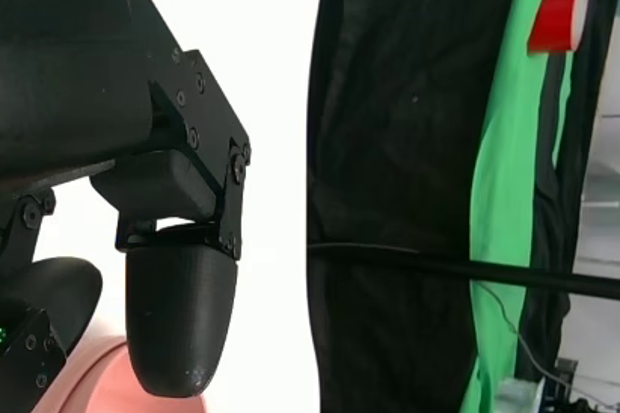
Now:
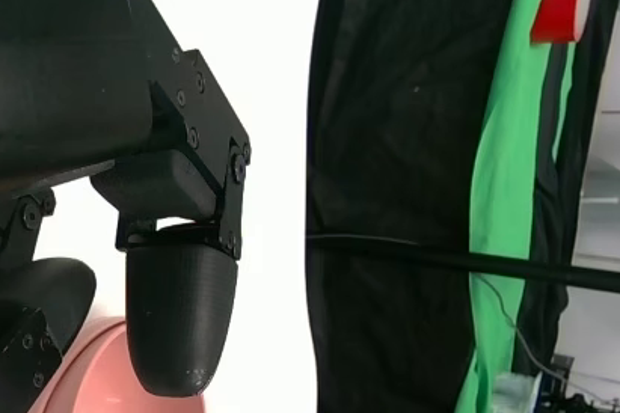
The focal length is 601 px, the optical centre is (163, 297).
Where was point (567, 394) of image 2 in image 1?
[571, 399]
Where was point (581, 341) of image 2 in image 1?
[584, 344]
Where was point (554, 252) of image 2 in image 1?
[555, 258]
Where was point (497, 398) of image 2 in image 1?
[500, 404]
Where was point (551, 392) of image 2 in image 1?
[555, 397]
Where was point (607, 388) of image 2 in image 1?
[611, 391]
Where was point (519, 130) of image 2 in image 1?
[518, 138]
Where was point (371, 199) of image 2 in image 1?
[372, 207]
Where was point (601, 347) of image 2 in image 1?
[604, 351]
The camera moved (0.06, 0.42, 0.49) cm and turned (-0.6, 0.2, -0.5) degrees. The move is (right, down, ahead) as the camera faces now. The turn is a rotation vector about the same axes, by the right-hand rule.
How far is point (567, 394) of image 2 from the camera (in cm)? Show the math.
Match in image 1: (571, 399)
Lens distortion: small
Without the rotation = (571, 399) rotated by (0.6, -0.2, 0.5) degrees = (566, 396)
Disparity in y = 396 - 394 = 2 px, too small to triangulate
Depth ≈ 121.5 cm
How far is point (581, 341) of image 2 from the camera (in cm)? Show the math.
Match in image 1: (584, 344)
Lens distortion: too large to triangulate
Depth ≈ 180.4 cm
